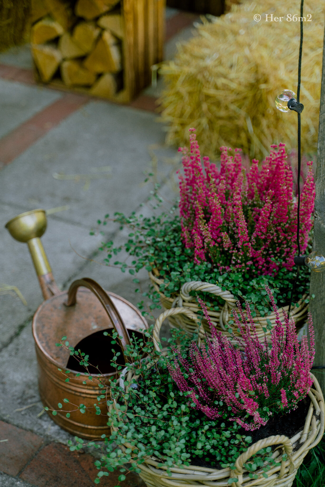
Operator: Guess how far the copper watering can located at (79, 332) is from the lens. Answer in feet. Leave out the unit.
Robot: 4.7
Operator: I want the one farther from the camera, the split log located at (105, 55) or the wicker basket located at (220, 314).
Robot: split log
Operator: distance from camera to the magenta heather flower located at (246, 371) (feet)? Leave out the unit.
Robot: 4.0
Operator: Measure the magenta heather flower located at (246, 371) to the split log located at (105, 55), straight line. Answer in feet. Leave out the unit.
Robot: 5.6
Operator: Range to pixel (211, 128) (feet)? Leave out the unit.
Robot: 7.8
Operator: I'd like the distance from the camera to pixel (65, 21). Answer in feet. Leave out the unit.
Robot: 8.6
